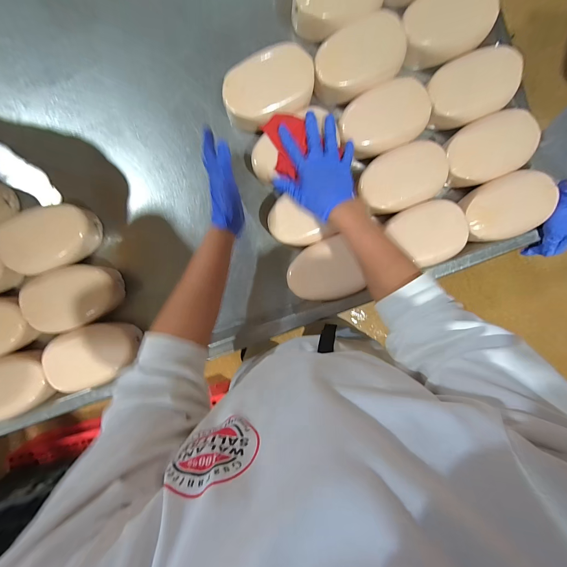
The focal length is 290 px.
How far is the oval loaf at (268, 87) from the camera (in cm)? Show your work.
Edges: (224, 106), (313, 64)
Real size ≈ 16.6 cm
Size in the image = √((313 - 224)² + (106 - 64)²) = 98 px
Distance from the camera = focal length × real size / size in the image = 290 × 16.6 / 98 = 49.1 cm
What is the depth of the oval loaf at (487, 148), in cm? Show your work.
Edges: (449, 166), (540, 129)
Real size ≈ 17.1 cm
Size in the image = √((540 - 449)² + (166 - 129)²) = 98 px
Distance from the camera = focal length × real size / size in the image = 290 × 17.1 / 98 = 50.6 cm
